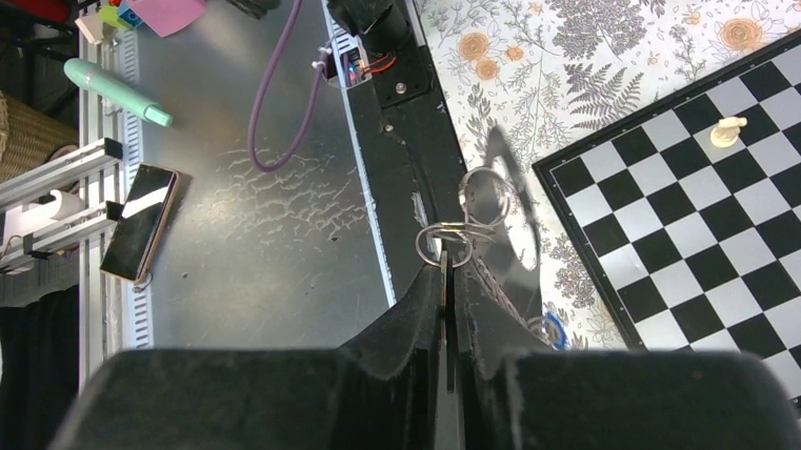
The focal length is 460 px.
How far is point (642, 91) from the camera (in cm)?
50.9
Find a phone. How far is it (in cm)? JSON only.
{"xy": [128, 252], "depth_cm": 63.0}
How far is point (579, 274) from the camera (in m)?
0.477
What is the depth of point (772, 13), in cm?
49.2
